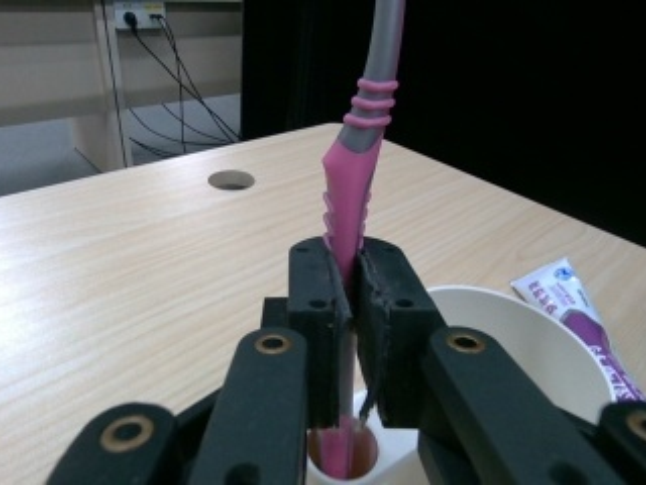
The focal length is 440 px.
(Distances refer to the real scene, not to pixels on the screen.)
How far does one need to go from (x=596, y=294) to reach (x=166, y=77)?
5.057 feet

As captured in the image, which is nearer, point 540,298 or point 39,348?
point 39,348

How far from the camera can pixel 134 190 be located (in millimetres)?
424

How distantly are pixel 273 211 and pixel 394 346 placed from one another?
0.354 metres

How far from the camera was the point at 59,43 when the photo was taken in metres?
1.267

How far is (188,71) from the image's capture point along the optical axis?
5.167 feet

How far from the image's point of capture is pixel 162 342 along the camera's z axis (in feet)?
0.882

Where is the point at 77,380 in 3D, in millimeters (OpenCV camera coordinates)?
(-137, 77, 238)

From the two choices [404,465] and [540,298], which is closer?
[404,465]

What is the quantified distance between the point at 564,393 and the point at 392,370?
130 millimetres

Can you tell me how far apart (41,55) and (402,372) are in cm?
155.6

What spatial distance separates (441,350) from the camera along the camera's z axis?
69 millimetres

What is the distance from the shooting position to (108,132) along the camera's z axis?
150.1 cm

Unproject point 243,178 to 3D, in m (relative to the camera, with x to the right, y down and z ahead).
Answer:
(-0.087, -0.069, 0.473)

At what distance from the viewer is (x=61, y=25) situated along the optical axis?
1.247 m

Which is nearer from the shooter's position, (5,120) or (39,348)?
(39,348)

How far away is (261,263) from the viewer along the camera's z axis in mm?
348

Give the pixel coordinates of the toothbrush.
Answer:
(352,192)
